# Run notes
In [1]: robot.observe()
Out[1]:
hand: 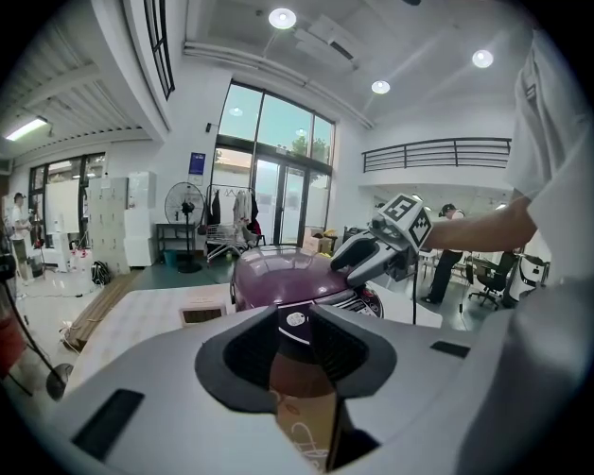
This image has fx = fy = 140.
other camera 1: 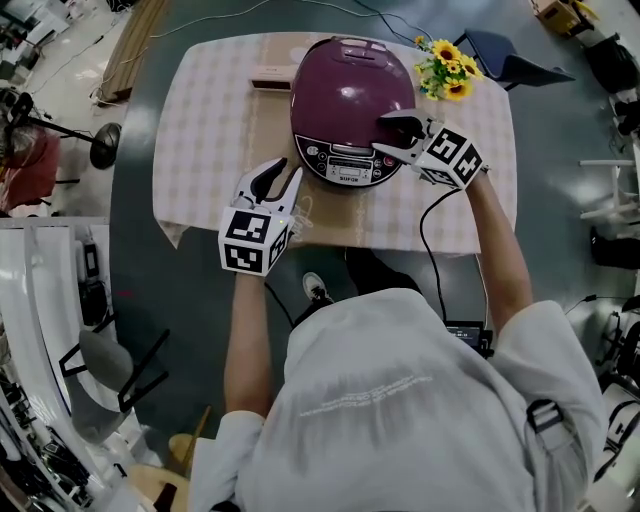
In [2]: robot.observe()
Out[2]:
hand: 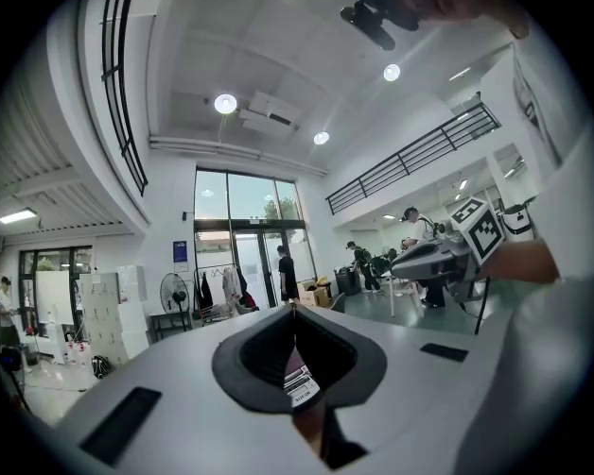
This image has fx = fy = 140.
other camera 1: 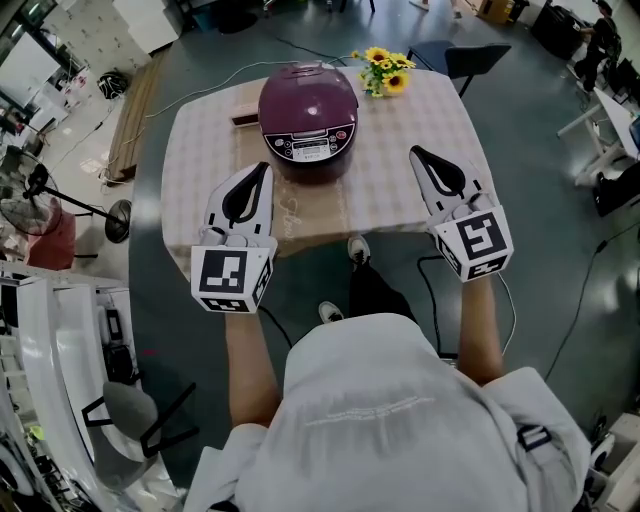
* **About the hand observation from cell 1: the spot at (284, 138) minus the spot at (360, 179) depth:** -1.6 m
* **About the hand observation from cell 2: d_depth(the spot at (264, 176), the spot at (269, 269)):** 0.9 m
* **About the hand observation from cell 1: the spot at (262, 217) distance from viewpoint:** 3.6 m
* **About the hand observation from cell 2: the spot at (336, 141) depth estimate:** 4.8 m
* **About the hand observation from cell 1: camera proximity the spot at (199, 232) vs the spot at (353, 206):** The spot at (199, 232)
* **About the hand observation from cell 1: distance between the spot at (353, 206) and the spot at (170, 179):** 5.5 m
